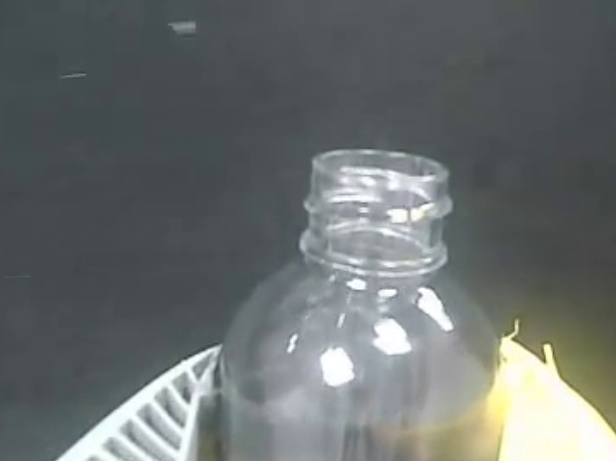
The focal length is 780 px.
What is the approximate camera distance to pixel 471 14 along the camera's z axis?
334 millimetres

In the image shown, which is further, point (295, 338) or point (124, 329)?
point (124, 329)

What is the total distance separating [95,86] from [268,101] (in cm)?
6.4

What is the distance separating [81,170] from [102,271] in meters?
0.04

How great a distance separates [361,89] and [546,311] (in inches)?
4.39

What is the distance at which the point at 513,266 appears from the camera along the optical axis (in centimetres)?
28.4

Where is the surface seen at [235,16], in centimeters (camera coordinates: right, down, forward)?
(-2.9, -8.6, 31.9)

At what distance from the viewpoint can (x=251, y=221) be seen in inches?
10.96

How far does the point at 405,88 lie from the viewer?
31.3 cm

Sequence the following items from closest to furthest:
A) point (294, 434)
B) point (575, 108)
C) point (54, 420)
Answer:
point (294, 434) → point (54, 420) → point (575, 108)

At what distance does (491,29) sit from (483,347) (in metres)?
0.25

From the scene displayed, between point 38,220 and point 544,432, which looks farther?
point 38,220

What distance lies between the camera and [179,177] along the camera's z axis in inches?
11.15

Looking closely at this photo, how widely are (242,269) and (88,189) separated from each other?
2.40 inches

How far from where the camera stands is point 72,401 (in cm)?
24.6

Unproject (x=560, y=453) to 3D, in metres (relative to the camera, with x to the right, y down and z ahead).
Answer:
(0.033, 0.029, 0.101)

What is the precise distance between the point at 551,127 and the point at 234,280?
0.473 feet

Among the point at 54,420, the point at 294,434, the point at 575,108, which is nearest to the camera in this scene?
the point at 294,434

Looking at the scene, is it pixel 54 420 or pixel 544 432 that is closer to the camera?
pixel 544 432

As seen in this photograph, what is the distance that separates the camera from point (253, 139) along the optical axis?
0.29 meters

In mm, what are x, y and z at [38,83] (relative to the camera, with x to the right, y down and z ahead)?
(-98, -54, 293)

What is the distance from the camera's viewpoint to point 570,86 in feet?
1.06

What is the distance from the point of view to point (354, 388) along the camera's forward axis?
0.336 ft
